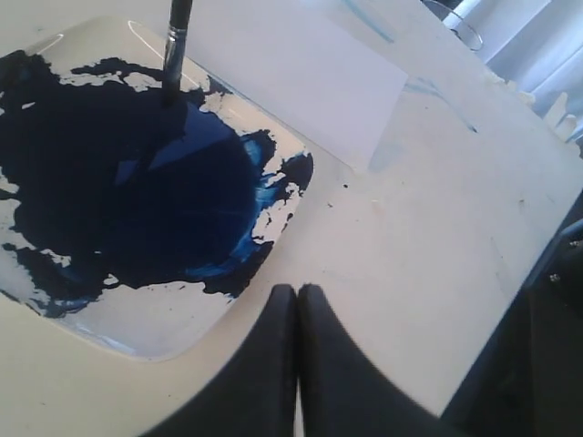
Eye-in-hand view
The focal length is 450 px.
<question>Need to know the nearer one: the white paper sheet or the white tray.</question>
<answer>the white tray</answer>
